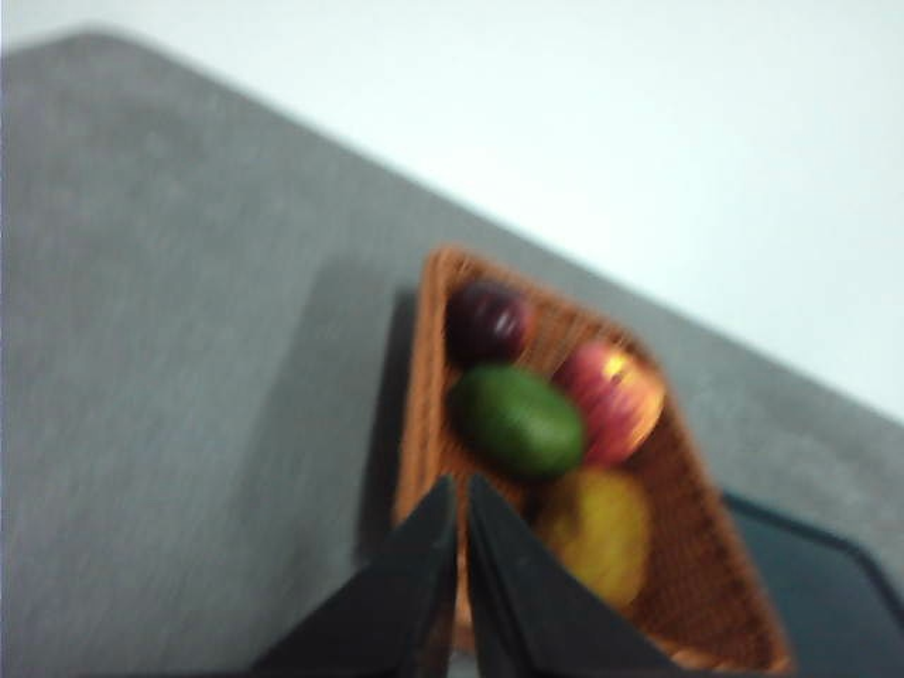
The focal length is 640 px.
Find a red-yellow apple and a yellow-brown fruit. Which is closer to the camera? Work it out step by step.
Red-yellow apple: pixel (610, 400), depth ≈ 38.4 cm
Yellow-brown fruit: pixel (596, 531), depth ≈ 29.8 cm
Compare the depths: 29.8 < 38.4
Closer: yellow-brown fruit
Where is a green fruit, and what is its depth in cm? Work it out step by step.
Position in the image: (517, 421)
Edges: (454, 385), (581, 460)
Size in the image = sqrt((581 - 454)^2 + (460 - 385)^2) = 147 px
Physical size ≈ 8.3 cm
Distance from the camera = focal length * physical size / size in the image = 640 * 8.3 / 147 = 36.1 cm
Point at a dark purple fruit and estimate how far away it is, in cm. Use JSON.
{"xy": [488, 322], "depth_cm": 41.1}
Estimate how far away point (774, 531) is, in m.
0.50
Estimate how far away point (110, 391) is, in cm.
29.8
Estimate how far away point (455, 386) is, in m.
0.38
